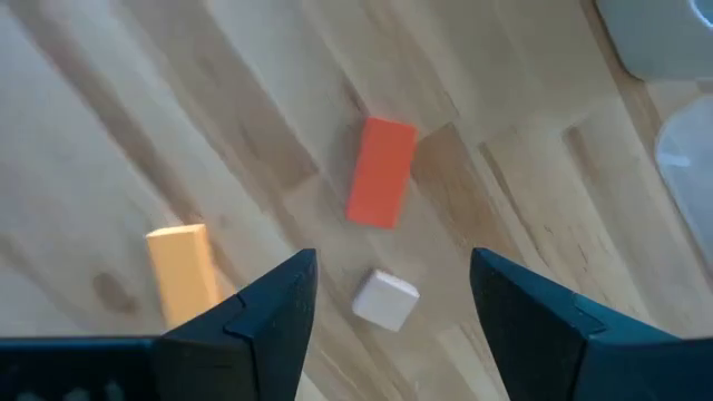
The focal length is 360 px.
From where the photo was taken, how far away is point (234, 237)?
22.5cm

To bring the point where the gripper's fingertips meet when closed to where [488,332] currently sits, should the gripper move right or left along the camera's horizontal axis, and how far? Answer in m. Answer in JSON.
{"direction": "right", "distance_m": 0.022}

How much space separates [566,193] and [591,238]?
0.125 feet

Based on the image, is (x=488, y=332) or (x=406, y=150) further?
(x=406, y=150)

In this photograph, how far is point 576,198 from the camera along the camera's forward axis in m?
0.235

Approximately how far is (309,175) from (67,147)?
0.140 metres

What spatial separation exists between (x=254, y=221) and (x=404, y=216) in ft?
0.307

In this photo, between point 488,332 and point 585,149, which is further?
point 585,149

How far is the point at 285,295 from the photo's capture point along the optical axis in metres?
0.074

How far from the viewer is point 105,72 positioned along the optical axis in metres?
0.200

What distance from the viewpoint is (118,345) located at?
0.116 ft

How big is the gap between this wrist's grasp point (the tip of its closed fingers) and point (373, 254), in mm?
125

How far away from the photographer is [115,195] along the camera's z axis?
0.214m

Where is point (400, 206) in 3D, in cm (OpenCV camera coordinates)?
(2.4, 0.3, 22.8)

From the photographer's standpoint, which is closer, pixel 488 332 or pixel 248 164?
pixel 488 332

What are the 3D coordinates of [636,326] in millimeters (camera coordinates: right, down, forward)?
(48, 22, 62)

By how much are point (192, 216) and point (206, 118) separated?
6.0 cm

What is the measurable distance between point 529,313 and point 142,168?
22.0 centimetres

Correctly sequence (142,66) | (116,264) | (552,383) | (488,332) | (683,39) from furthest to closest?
1. (116,264)
2. (142,66)
3. (683,39)
4. (488,332)
5. (552,383)

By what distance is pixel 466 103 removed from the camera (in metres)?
0.217

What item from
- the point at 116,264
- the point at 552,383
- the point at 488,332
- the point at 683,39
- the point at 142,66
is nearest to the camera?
the point at 552,383

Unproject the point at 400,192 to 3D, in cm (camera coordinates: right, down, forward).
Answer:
(2.2, -0.6, 20.9)

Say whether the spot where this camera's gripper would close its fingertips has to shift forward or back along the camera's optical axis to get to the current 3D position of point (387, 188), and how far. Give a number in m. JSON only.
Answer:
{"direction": "forward", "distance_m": 0.099}

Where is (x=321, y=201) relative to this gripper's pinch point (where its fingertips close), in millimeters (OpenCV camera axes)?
(-36, -19, 115)

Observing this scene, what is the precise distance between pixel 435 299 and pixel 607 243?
0.404 ft

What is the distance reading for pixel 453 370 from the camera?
25.5 cm

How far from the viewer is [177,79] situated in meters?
0.204
